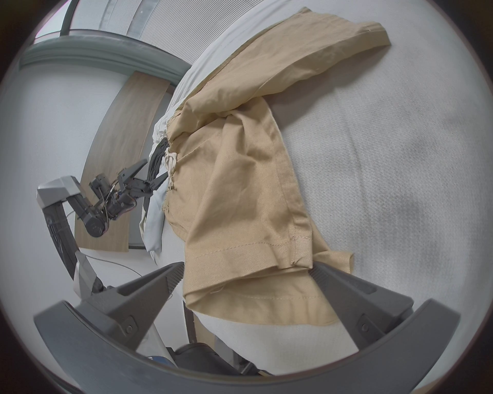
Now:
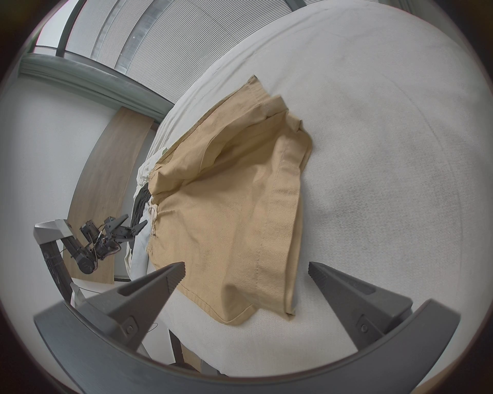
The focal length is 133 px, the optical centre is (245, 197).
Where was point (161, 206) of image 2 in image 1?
[182, 151]
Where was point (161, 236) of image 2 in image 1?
[182, 186]
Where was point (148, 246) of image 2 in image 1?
[164, 204]
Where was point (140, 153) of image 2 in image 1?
[157, 116]
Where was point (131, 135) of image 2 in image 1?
[146, 98]
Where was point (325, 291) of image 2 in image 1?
on the gripper
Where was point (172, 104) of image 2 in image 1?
[190, 64]
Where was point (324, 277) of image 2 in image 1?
on the gripper
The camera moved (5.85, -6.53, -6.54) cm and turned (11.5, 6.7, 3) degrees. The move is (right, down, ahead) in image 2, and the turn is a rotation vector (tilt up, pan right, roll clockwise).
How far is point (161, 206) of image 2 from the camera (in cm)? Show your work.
In image 1: (182, 151)
Lens distortion: too large to triangulate
Depth ≈ 32.9 cm
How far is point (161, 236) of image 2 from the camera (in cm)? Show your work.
In image 1: (182, 186)
Lens distortion: too large to triangulate
Depth ≈ 30.9 cm
